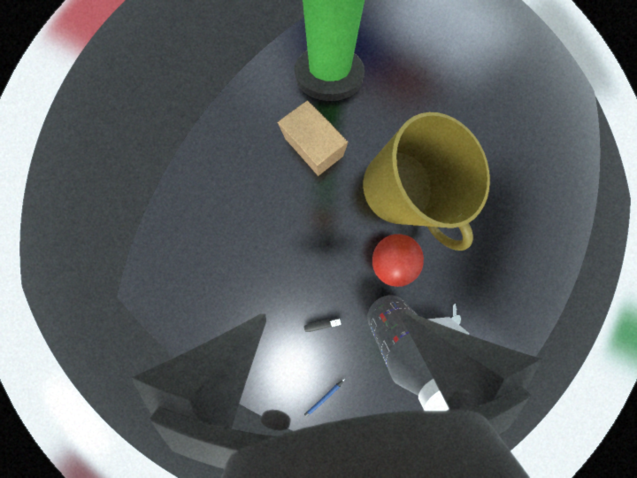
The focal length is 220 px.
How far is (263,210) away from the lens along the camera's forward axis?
0.249 metres

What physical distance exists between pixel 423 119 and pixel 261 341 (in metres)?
0.309

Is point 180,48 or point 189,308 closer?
point 189,308

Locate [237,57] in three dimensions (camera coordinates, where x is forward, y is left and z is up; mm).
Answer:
(860, 459, 1031)

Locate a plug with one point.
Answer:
[322,325]

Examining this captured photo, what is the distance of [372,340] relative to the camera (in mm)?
262

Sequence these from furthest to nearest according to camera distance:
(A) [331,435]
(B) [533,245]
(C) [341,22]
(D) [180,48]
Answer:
(D) [180,48] → (B) [533,245] → (C) [341,22] → (A) [331,435]

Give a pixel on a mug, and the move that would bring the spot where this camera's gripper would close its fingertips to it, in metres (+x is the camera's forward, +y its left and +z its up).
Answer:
[430, 177], offset (0.120, -0.127, 0.120)

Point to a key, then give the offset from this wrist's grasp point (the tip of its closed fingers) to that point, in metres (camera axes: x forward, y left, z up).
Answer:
(455, 314), offset (0.141, -0.186, -0.064)

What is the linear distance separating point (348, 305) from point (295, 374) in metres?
0.133

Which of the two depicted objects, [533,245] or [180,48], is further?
[180,48]

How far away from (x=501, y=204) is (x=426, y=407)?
29.6cm

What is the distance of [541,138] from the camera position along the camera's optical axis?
0.225m

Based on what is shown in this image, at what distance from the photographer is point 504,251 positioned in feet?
0.812

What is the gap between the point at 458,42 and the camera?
0.702 ft

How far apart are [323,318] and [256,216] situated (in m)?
0.150

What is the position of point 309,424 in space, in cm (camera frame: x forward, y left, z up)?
(28.0, 1.6, -32.4)

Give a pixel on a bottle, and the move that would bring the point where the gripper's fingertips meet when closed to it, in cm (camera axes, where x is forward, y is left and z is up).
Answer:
(402, 351), offset (3.4, -5.8, -4.6)

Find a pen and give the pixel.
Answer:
(324, 398)

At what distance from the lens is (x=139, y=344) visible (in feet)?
3.402

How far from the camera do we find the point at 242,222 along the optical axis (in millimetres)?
251

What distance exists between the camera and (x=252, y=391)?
275 millimetres

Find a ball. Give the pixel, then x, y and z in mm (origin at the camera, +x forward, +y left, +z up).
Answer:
(397, 260), at (197, -76, -21)
